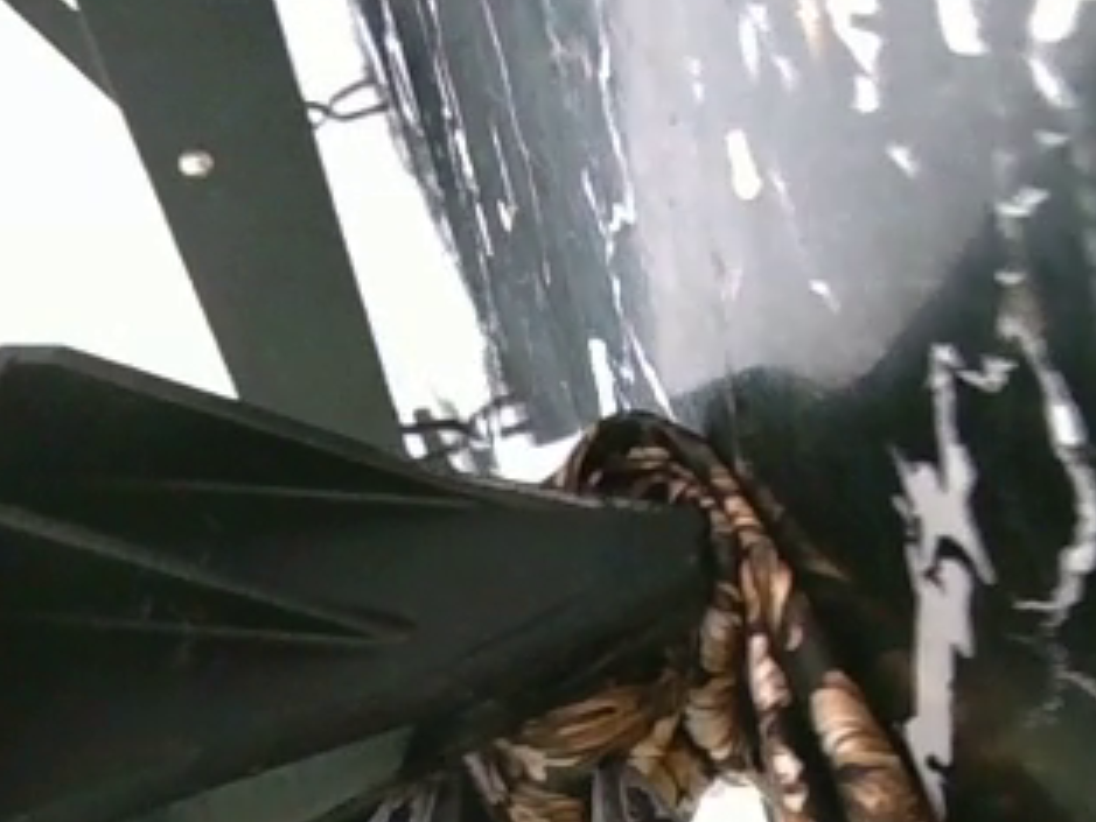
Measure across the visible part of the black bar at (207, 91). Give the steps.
Real size: about 4.8 cm
Opposite edges: (127, 124), (289, 59)
Size in the image = sqrt((289 - 127)^2 + (124 - 59)^2) = 175 px
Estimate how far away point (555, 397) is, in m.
0.258
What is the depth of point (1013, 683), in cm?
9.4
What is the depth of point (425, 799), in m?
0.134
